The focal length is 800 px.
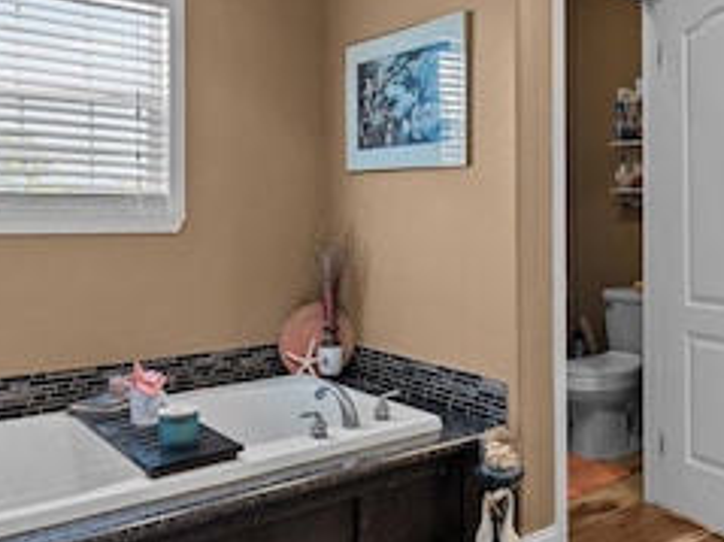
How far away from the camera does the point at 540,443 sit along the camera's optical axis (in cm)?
276

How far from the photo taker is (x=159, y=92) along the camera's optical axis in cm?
327

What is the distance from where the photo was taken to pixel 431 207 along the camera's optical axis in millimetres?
3047

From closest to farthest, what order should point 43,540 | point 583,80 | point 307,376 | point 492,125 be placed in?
point 43,540 → point 492,125 → point 307,376 → point 583,80

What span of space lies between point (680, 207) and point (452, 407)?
1.17m

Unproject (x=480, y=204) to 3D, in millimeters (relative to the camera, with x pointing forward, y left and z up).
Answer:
(2806, -437, 246)

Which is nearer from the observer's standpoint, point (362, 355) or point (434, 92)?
point (434, 92)

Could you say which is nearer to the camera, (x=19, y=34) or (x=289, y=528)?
(x=289, y=528)

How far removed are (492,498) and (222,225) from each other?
161 cm

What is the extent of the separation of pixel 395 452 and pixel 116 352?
4.12 ft

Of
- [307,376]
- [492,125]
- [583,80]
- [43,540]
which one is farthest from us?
[583,80]

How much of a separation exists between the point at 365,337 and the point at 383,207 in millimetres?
568

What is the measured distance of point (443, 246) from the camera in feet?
9.82

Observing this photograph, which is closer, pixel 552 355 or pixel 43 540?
pixel 43 540

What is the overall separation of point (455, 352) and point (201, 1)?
178 cm

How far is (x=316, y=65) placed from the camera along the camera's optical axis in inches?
144

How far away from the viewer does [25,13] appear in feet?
9.81

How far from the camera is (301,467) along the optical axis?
244 cm

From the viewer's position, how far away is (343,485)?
2.46m

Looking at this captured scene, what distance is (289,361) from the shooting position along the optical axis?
139 inches

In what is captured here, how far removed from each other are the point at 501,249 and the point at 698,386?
1.00m

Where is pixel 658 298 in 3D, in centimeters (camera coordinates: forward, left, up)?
(315, -123, -11)

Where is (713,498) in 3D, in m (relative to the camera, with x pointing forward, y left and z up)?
(2.95, -1.34, -0.85)
